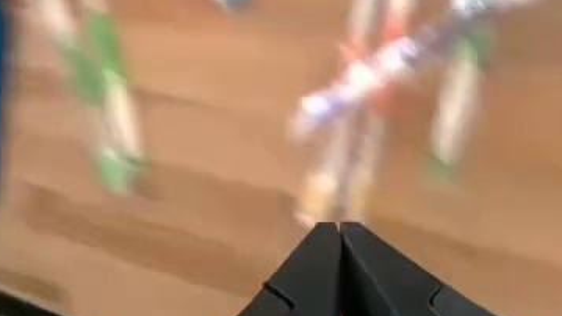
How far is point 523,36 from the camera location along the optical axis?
0.27 metres

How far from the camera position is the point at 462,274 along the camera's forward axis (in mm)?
287

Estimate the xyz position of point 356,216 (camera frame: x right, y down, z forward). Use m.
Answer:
(0.046, 0.035, 0.307)

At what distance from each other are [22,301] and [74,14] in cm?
23.7

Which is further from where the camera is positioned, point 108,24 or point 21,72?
point 21,72

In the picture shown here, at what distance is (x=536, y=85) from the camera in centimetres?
26.5

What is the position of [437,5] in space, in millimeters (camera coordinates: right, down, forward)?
(87, -85, 280)

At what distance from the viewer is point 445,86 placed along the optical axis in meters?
0.28

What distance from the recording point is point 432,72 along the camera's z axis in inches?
11.20

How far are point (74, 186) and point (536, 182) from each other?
12.67 inches

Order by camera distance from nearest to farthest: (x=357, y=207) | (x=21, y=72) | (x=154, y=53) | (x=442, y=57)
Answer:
(x=442, y=57) → (x=357, y=207) → (x=154, y=53) → (x=21, y=72)

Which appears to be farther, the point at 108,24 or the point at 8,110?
the point at 8,110

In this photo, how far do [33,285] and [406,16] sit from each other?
1.167 feet

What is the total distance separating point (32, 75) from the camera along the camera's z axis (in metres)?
0.40

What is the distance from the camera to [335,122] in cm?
30.8

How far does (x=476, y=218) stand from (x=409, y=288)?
0.23 m

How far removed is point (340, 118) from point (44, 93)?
239 mm

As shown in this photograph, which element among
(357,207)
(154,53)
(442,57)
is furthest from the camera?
(154,53)

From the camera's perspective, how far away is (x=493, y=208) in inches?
10.94

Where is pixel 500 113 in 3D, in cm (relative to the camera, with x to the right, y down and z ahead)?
(12.0, -2.4, 27.3)

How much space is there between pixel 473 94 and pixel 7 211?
373 mm

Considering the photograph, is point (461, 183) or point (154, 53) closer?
point (461, 183)

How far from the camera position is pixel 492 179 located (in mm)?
277
